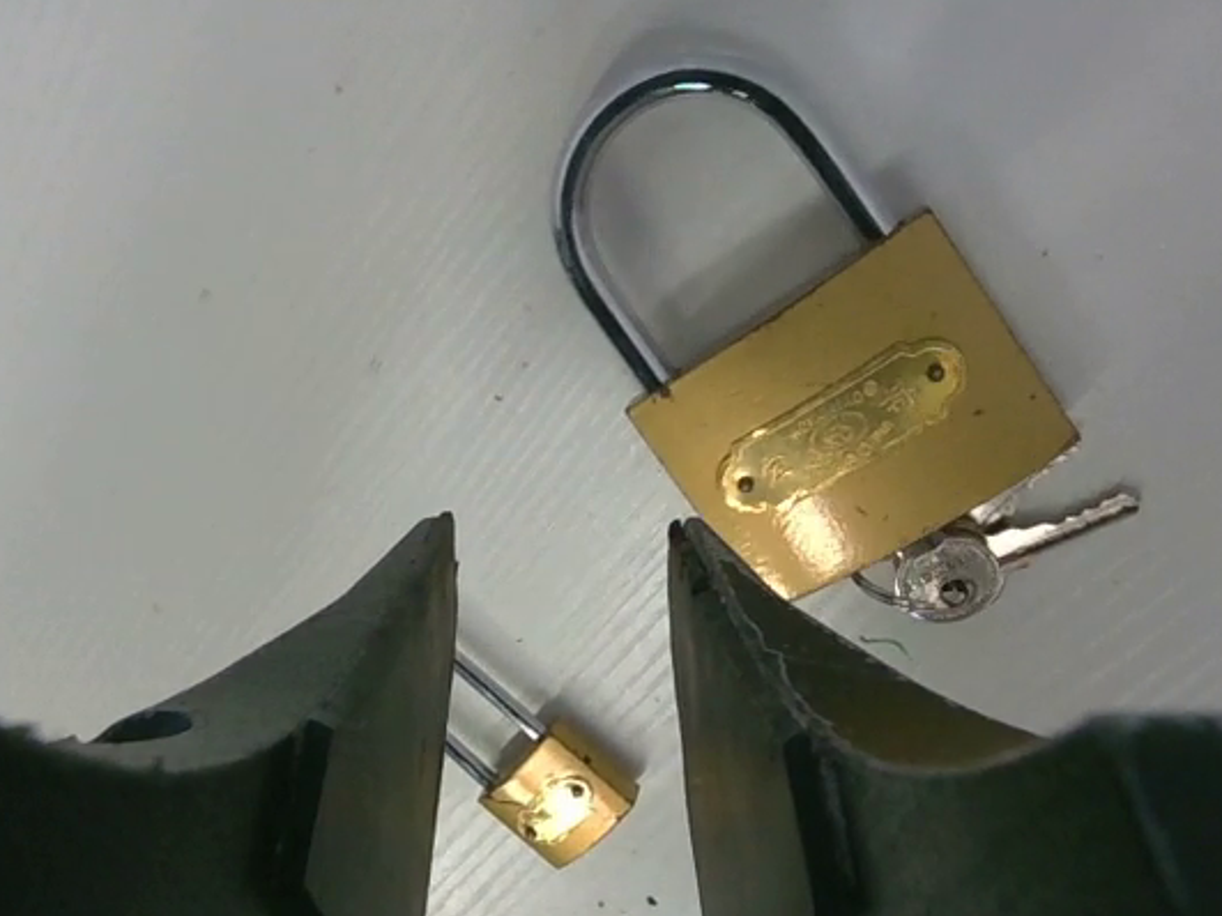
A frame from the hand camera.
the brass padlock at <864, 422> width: 6.5 centimetres
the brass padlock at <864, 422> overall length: 12.4 centimetres
